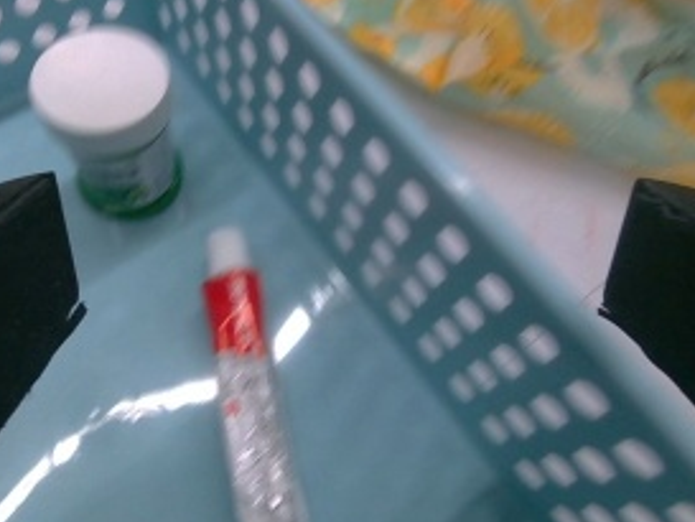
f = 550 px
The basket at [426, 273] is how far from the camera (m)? Close to 0.152 m.
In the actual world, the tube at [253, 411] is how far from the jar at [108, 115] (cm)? That's roughly 9.4 cm.
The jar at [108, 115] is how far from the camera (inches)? Maybe 5.9 in.
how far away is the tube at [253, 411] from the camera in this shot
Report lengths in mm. 157 mm from the camera.
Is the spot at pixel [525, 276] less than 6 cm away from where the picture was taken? nope
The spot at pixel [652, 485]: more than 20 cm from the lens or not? nope
